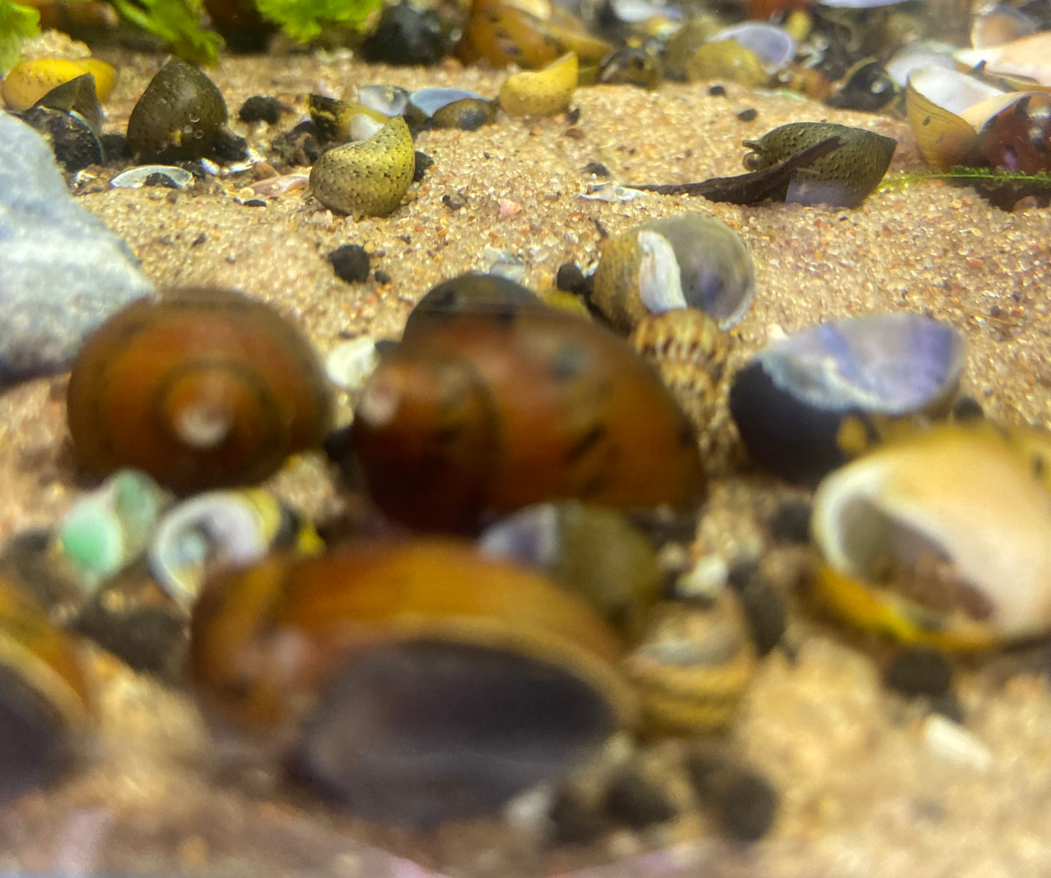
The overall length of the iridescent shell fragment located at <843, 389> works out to eighteen millimetres.
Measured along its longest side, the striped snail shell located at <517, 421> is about twenty-one millimetres.
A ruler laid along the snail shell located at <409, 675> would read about twenty-three millimetres.
